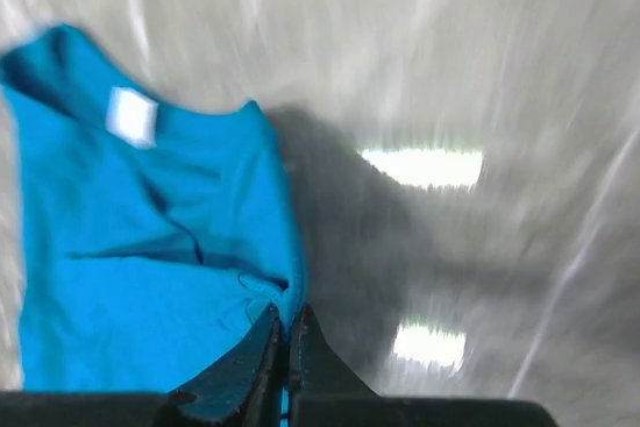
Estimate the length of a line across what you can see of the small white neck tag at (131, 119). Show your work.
Actual size ≈ 2.5 cm
Edge pixels: (129, 142), (134, 90)
Size in pixels = √((134 − 129)² + (142 − 90)²) = 52 px
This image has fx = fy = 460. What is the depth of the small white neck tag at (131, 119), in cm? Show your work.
Depth = focal length × actual size ÷ size in pixels = 460 × 2.5 ÷ 52 = 22.1 cm
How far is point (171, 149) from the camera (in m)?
0.220
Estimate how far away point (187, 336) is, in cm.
23.4
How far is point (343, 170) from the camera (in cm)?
17.8
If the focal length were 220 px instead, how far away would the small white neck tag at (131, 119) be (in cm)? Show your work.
Depth = focal length × actual size ÷ size in pixels = 220 × 2.5 ÷ 52 = 10.6 cm
